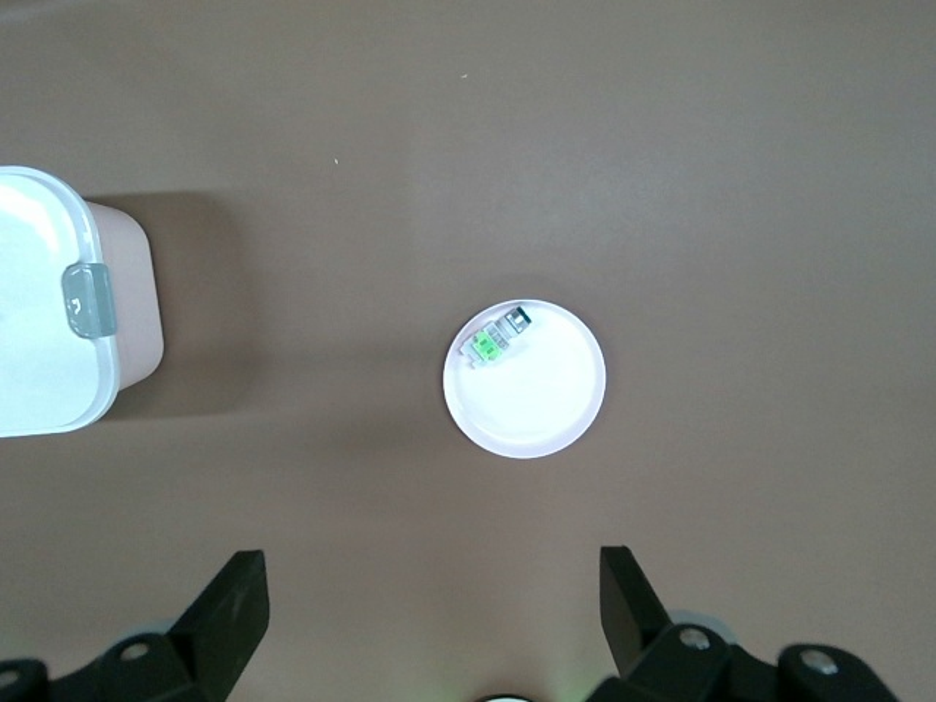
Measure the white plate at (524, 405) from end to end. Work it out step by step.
True size ~ 18.4 cm
Endpoints: (443, 378), (604, 378)
Apparent size = 604 - 443 = 161 px
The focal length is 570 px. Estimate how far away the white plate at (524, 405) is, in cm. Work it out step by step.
Distance from the camera = focal length * true size / apparent size = 570 * 18.4 / 161 = 65.1 cm
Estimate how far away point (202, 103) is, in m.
0.614
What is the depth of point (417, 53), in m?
0.605
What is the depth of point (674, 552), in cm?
69.5
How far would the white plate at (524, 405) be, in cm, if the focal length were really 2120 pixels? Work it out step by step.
Distance from the camera = focal length * true size / apparent size = 2120 * 18.4 / 161 = 242.3 cm
